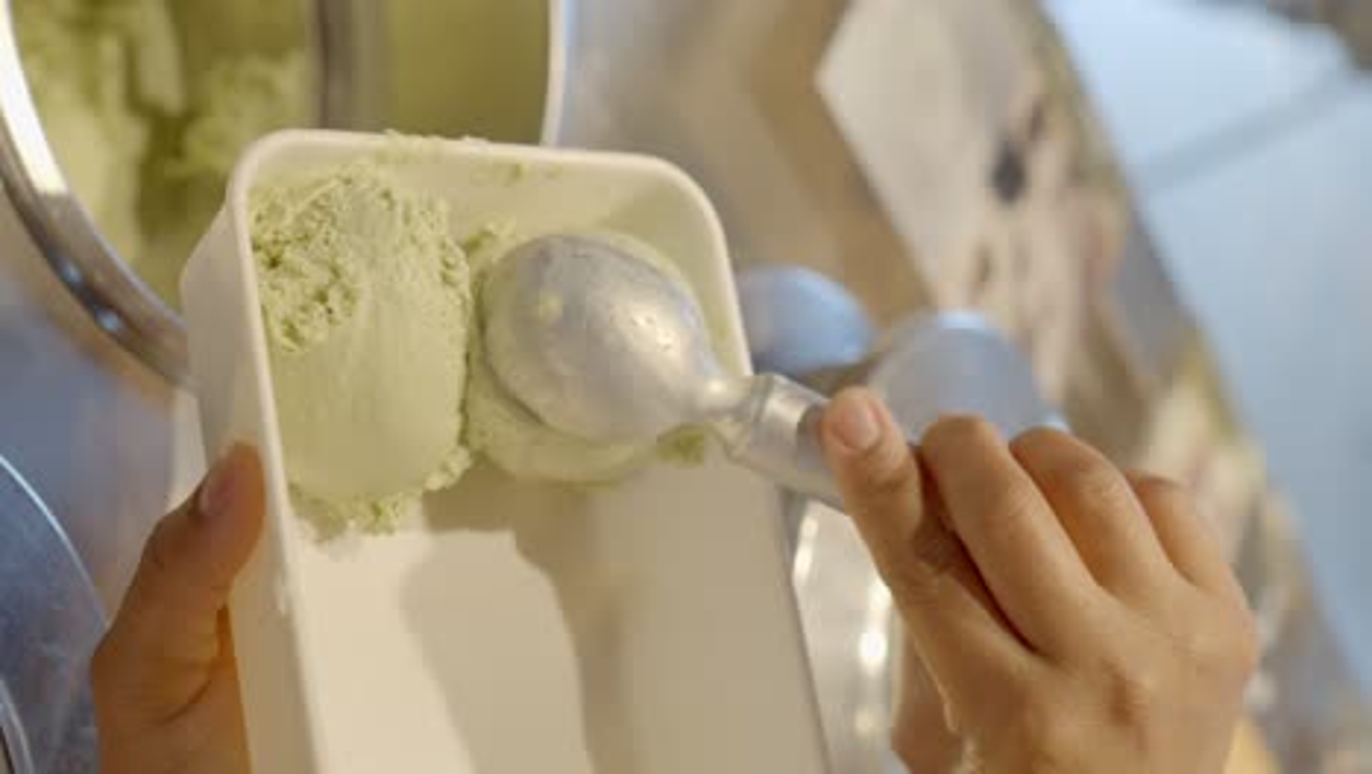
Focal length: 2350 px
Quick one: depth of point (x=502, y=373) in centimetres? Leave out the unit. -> 48.4
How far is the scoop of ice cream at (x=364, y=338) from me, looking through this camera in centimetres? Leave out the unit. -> 46.7
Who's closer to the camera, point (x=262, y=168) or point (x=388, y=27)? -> point (x=262, y=168)
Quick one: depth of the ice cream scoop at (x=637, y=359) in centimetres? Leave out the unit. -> 47.2
